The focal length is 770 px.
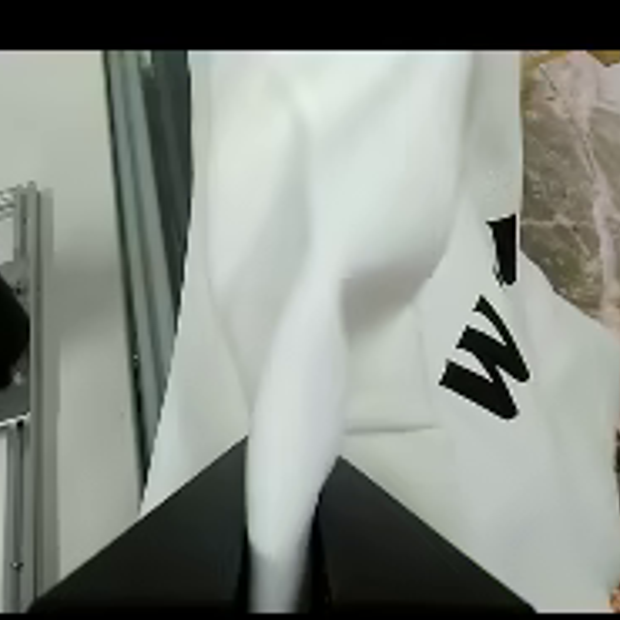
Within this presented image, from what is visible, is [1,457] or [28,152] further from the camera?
[28,152]

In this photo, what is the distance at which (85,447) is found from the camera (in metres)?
0.603

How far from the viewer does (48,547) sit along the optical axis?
545mm

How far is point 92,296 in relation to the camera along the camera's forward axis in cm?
72.2

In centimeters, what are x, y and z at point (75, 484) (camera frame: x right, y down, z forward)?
(-18.2, 13.5, 58.1)

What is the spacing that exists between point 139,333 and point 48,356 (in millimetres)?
84

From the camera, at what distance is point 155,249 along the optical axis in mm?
753

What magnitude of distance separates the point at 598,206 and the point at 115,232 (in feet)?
1.508

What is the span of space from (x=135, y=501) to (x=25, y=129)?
567 mm

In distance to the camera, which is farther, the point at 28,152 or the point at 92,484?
the point at 28,152

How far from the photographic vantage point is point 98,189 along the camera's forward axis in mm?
834

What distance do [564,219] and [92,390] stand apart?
441 mm

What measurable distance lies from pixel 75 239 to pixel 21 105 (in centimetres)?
29.9

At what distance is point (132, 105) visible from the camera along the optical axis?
3.077 feet

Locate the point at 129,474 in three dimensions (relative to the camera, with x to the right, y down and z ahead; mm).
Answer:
(-140, 127, 580)

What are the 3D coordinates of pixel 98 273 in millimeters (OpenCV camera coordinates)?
(-205, -36, 742)

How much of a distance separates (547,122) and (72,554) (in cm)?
60.2

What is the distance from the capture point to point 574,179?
736 mm

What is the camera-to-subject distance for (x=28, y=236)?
783mm

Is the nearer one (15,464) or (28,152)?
(15,464)

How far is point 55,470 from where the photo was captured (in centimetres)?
59.1
